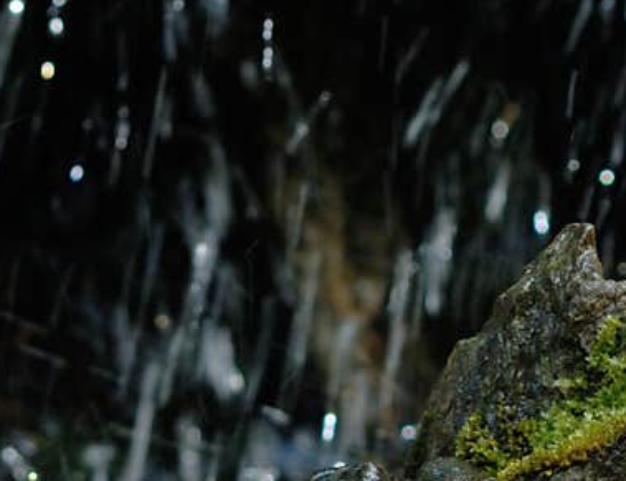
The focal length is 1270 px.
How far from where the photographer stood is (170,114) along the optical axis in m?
9.84

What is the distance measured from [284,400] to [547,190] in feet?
8.65

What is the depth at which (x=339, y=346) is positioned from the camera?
32.1ft

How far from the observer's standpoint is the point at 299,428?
10.0 metres

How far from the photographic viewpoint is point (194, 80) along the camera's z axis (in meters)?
9.72

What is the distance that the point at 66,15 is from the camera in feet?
31.2

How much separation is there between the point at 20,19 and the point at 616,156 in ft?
14.6

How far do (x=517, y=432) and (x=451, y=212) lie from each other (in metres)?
6.58

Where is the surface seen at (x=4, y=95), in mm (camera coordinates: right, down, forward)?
(-2264, -1062, 9792)

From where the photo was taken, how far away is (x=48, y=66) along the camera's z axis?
383 inches

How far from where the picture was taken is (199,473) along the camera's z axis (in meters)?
9.96

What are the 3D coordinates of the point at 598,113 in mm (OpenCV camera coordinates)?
(2140, -958, 9412)

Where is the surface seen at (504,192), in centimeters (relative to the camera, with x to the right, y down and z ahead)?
(148, -37, 976)

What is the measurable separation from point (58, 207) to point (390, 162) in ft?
8.59

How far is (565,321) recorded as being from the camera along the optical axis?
3.43m

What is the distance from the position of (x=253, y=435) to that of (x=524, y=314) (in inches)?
266

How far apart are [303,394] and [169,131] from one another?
2259mm

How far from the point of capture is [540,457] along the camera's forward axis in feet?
8.83
